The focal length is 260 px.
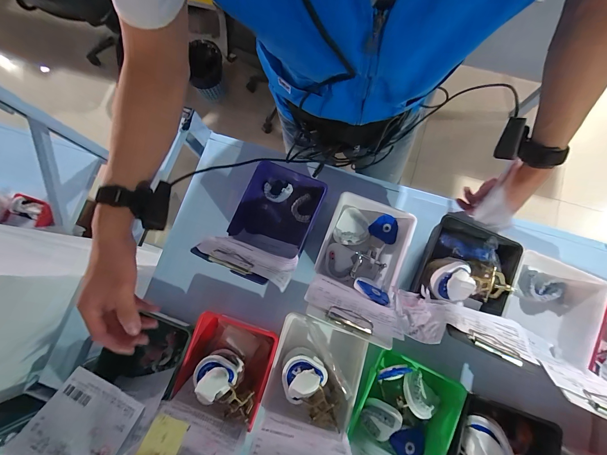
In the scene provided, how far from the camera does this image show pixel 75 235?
108.9 cm

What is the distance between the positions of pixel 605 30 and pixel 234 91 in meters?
1.440

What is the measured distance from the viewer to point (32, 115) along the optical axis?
78.8 centimetres

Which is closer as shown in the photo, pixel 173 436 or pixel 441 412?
pixel 173 436

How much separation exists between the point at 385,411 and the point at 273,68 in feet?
2.076

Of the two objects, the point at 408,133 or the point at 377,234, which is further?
the point at 408,133

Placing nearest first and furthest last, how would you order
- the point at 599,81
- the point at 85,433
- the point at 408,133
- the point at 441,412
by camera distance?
the point at 599,81 < the point at 85,433 < the point at 441,412 < the point at 408,133

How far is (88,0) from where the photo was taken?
102.8 cm

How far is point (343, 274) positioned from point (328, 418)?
251mm

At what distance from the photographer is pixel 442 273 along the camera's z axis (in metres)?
0.473

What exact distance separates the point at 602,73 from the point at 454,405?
0.529 meters

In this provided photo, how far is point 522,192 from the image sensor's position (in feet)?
1.499

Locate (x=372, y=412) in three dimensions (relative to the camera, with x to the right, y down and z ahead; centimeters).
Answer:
(11.9, 32.0, 45.6)

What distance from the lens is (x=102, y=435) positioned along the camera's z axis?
37.5 cm

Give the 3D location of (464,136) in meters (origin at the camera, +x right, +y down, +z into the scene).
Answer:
(0.962, -0.548, 1.580)

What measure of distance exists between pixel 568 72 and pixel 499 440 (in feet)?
1.804

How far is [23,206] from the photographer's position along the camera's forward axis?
1.052 m

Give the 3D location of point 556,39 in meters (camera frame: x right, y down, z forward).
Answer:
(0.330, -0.245, 0.343)

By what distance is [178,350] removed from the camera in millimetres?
523

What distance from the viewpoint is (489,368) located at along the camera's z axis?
501 millimetres

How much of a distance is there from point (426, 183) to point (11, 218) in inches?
80.75

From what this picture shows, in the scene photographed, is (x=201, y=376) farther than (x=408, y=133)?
No

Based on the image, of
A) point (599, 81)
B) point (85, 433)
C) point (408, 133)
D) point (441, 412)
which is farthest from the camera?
point (408, 133)
